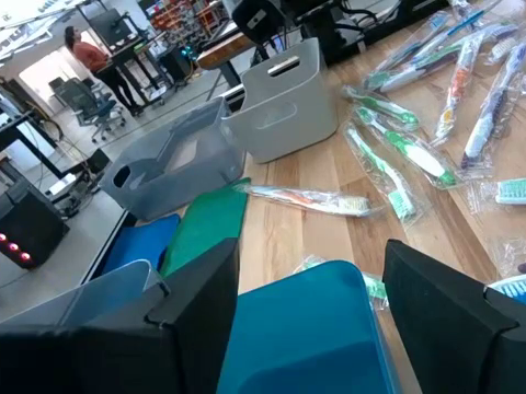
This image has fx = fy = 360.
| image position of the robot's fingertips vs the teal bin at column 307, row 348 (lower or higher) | higher |
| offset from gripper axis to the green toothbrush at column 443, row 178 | right 125 millimetres, down 31 millimetres |
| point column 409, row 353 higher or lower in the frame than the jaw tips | lower |
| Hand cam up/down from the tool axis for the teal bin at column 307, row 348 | down |
